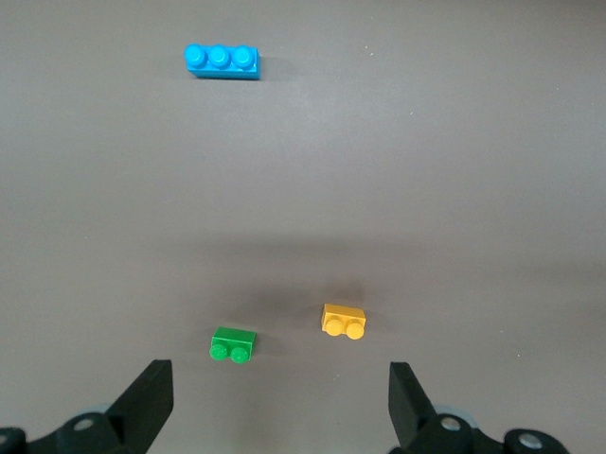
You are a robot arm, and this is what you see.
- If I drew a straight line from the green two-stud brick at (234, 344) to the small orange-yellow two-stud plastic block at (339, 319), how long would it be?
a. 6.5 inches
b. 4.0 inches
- a. 6.5 inches
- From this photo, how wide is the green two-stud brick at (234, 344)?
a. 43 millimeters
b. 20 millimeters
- a. 43 millimeters
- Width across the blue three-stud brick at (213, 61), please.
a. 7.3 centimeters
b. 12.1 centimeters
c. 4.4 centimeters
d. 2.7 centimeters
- c. 4.4 centimeters
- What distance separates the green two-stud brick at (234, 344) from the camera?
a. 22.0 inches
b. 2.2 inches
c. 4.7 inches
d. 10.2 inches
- a. 22.0 inches
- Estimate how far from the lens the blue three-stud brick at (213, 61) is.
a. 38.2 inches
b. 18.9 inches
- b. 18.9 inches
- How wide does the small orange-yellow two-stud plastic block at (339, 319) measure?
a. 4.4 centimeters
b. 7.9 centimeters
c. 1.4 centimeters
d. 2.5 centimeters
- a. 4.4 centimeters
